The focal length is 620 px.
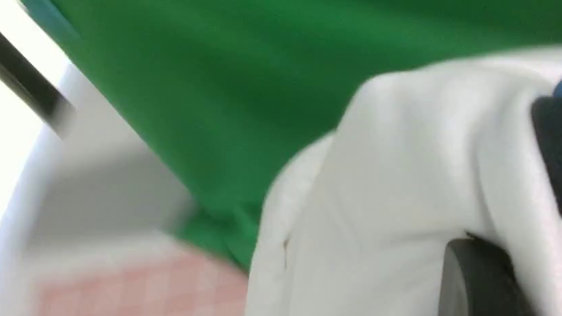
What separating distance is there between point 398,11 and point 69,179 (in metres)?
0.471

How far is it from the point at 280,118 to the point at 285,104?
0.57 inches

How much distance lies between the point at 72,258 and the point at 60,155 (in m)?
0.165

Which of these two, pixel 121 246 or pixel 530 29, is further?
pixel 121 246

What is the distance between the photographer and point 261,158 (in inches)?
18.10

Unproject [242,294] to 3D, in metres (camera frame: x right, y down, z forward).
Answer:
(-0.031, 0.111, 0.506)

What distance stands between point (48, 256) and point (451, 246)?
596mm

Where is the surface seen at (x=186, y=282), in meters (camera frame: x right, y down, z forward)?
(-0.081, 0.108, 0.539)

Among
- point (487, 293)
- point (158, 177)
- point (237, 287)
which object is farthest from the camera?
point (158, 177)

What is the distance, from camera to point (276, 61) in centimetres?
38.7

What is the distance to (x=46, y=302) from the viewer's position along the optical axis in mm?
600

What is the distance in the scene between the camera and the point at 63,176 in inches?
28.03

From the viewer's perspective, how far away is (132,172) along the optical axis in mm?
664

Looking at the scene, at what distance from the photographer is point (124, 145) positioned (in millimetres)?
699

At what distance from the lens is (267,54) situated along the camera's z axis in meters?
0.384

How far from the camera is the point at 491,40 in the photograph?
1.238 feet

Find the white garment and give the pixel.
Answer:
[388, 205]

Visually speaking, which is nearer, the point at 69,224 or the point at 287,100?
the point at 287,100
